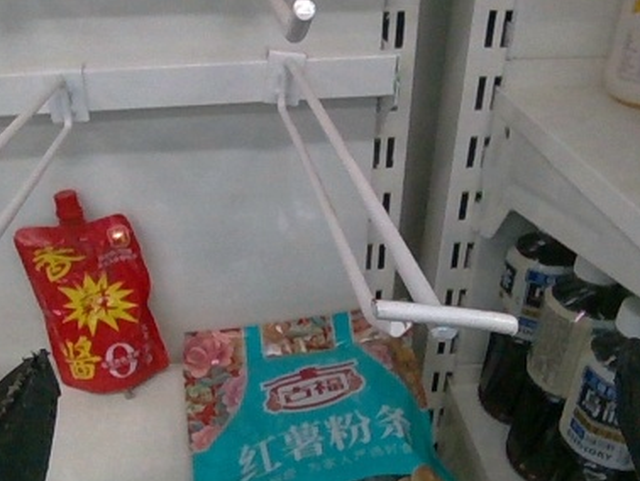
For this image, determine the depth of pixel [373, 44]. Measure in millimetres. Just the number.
493

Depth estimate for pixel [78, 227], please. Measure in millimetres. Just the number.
499

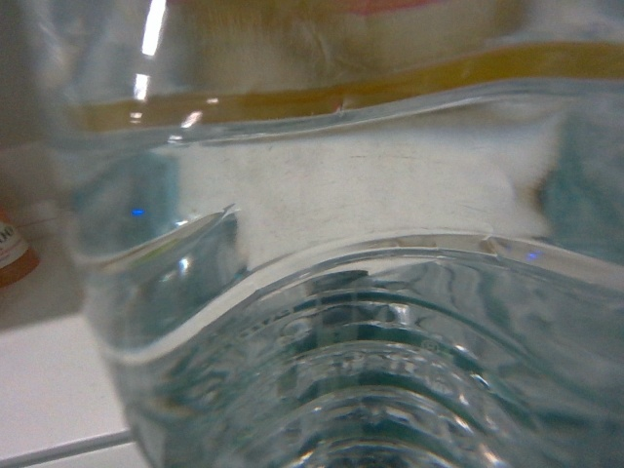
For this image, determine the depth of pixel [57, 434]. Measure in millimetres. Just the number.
254

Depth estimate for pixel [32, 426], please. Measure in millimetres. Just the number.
269

